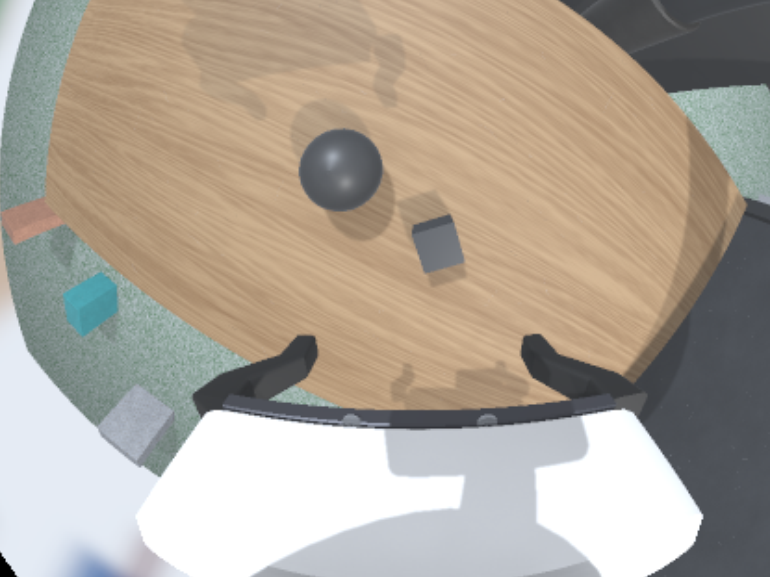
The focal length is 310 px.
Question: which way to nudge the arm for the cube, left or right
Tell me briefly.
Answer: Right!

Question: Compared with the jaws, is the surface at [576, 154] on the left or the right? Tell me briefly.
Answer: Right, judging by the image.

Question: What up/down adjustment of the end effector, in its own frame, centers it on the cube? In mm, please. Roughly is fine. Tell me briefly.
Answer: Roughly 12 mm up.

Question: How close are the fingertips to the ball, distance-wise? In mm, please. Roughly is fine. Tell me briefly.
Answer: The ball is 138 mm away.

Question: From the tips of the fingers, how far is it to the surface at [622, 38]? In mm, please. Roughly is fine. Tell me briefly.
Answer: 437 mm from the fingertips.

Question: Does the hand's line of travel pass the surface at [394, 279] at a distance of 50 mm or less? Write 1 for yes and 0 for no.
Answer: 1

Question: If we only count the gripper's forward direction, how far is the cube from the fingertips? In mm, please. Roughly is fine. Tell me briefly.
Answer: 137 mm forward.

